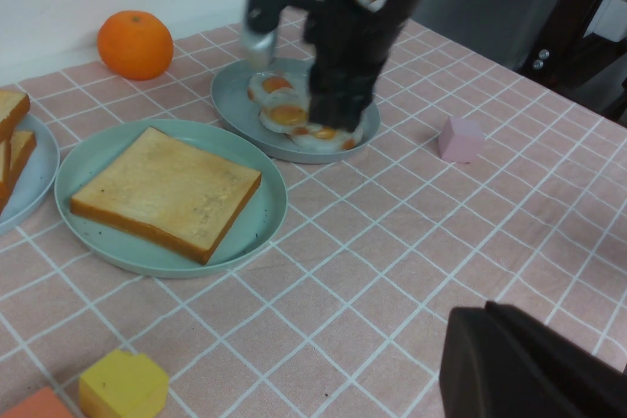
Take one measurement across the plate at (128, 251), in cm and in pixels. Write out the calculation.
Actual span: about 18.7 cm
Edges: (55, 198), (287, 198)
Span in pixels = 287 - 55 = 232 px
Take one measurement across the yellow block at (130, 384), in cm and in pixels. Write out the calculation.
Actual span: about 4.8 cm
Edges: (79, 384), (168, 384)
Span in pixels = 168 - 79 = 89 px
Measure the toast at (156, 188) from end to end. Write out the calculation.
Actual span: about 11.5 cm
Edges: (106, 167), (234, 220)
Span in pixels = sqrt((234 - 106)^2 + (220 - 167)^2) = 139 px
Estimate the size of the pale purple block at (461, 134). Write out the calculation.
Actual span: about 4.7 cm
Edges: (456, 162), (465, 118)
Span in pixels = sqrt((465 - 456)^2 + (162 - 118)^2) = 45 px
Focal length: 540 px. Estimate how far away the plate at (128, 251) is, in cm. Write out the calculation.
Depth = focal length * actual span / span in pixels = 540 * 18.7 / 232 = 43.5 cm
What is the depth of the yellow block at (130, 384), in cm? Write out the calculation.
Depth = focal length * actual span / span in pixels = 540 * 4.8 / 89 = 29.1 cm
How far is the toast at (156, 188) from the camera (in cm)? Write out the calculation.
Depth = focal length * actual span / span in pixels = 540 * 11.5 / 139 = 44.7 cm
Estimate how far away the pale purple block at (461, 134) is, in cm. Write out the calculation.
Depth = focal length * actual span / span in pixels = 540 * 4.7 / 45 = 56.4 cm
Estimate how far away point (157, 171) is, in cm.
45.4
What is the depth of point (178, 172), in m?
0.46
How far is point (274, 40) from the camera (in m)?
0.37
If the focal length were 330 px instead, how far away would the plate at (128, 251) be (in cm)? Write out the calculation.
Depth = focal length * actual span / span in pixels = 330 * 18.7 / 232 = 26.6 cm
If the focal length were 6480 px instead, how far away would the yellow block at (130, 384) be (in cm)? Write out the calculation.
Depth = focal length * actual span / span in pixels = 6480 * 4.8 / 89 = 349.5 cm
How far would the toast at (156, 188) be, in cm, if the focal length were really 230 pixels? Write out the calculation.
Depth = focal length * actual span / span in pixels = 230 * 11.5 / 139 = 19.0 cm
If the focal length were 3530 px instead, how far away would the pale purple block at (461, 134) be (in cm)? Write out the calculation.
Depth = focal length * actual span / span in pixels = 3530 * 4.7 / 45 = 368.7 cm
